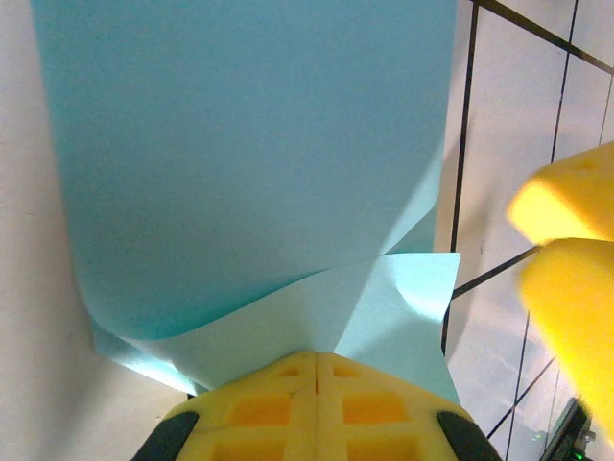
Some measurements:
[request] I want to know how far the paper seen at [259, 163] is from the camera. (Unit: centimeters)
[reply] The estimated depth of the paper seen at [259, 163] from the camera is 7.4cm.
[request] How far into the scene is the surface at [500, 68], counting from the camera (centimeters)?
[reply] Seen from the camera, the surface at [500, 68] lies at a depth of 13.6cm.
[request] what depth is the surface at [551, 279] at
(Unit: centimeters)
[reply] In this image, the depth of the surface at [551, 279] is roughly 7.5cm.
[request] Is the surface at [166, 159] more than 4cm from where the picture was taken?
[reply] yes
[request] I need to know: is the surface at [399, 217] nearer the camera than the surface at [174, 410] is?
[reply] no
[request] How far is the surface at [220, 60] from where the picture was taken (centimeters)?
[reply] Relative to the camera, the surface at [220, 60] sits at a depth of 6.5cm.
